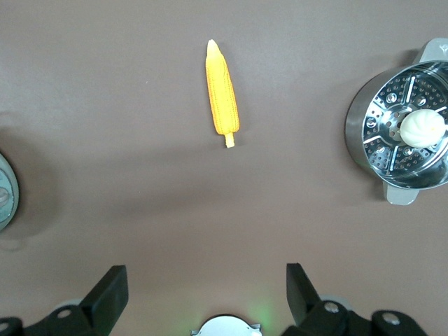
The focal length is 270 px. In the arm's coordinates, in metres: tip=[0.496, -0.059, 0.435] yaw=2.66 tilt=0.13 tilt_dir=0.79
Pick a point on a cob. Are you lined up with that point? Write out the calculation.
Cob: at (222, 103)
Where the gripper would land: (226, 148)
Offset right in the image ≈ -0.005 m
Offset up in the image ≈ 0.096 m
Image right, in the arm's axes = (cos(yaw), sin(yaw)) = (cos(2.66), sin(2.66)) = (-0.886, 0.463)
Image up, in the arm's axes = (-sin(yaw), cos(yaw)) = (-0.463, -0.886)
Move = offset right × image right + offset up × image up = -0.005 × (-0.886, 0.463) + 0.096 × (-0.463, -0.886) = (-0.040, -0.087) m
Target = tip + move = (0.496, -0.059) + (-0.040, -0.087) = (0.456, -0.146) m
Distance to move = √((-0.040)² + (-0.087)²) = 0.096 m
Lined up (within 0.02 m)? 0.096 ≥ 0.02, so no
